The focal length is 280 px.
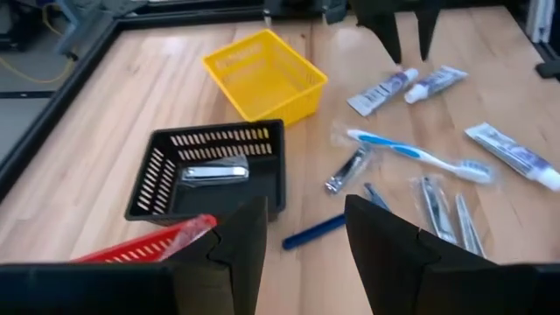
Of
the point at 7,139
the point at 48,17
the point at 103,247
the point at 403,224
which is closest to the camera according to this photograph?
the point at 403,224

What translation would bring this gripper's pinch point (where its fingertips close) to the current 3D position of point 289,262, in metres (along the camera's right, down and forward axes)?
(-0.003, 0.080, 0.165)

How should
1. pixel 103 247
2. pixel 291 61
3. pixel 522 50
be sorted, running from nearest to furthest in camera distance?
pixel 103 247
pixel 291 61
pixel 522 50

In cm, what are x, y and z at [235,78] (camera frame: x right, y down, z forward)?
(-7.1, -12.4, 43.0)

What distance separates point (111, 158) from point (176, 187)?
11.7 cm

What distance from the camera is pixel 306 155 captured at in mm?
346

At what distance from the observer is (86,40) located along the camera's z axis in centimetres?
214.6

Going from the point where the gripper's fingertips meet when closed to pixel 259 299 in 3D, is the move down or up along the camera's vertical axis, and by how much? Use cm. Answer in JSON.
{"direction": "down", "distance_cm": 10.9}

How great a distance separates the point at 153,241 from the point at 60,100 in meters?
0.344

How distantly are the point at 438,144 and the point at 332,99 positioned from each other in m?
0.147

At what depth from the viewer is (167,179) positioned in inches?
12.96

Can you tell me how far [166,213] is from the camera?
313mm

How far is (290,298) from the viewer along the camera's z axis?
0.841 feet

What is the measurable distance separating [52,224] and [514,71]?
2.060ft

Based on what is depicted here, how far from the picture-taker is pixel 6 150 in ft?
1.248

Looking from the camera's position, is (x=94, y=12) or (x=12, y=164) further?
(x=94, y=12)

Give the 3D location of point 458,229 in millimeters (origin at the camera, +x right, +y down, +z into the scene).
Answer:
(170, 67, 271)

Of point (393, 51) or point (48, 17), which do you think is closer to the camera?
point (393, 51)

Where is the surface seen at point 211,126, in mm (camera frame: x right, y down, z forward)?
(-79, -38, 318)

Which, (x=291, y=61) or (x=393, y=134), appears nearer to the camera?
(x=393, y=134)

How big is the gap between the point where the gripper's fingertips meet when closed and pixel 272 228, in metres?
0.195

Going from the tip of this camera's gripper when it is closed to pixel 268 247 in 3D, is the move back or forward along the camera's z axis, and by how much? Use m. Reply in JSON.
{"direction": "forward", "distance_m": 0.176}

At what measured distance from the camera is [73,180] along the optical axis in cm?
36.1

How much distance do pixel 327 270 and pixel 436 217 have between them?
0.390 feet

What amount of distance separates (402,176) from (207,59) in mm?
296

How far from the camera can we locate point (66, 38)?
2.135 m

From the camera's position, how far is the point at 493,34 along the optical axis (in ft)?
1.449
